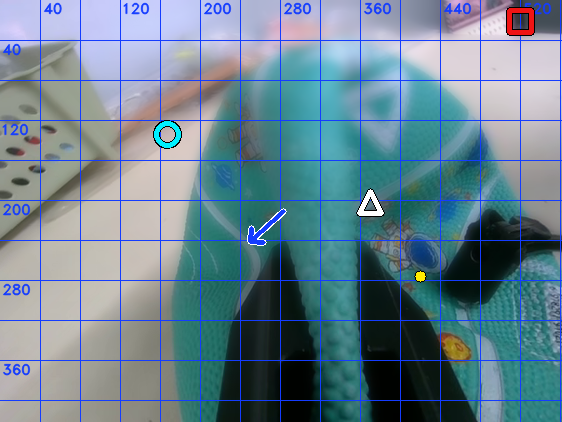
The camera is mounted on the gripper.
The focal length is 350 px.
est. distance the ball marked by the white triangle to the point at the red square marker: 103.6 centimeters
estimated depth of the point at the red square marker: 83.7 centimeters
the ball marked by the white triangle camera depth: 10.3 centimeters
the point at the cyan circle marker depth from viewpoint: 42.1 centimeters
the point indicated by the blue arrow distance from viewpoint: 11.4 centimeters
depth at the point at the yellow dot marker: 12.1 centimeters
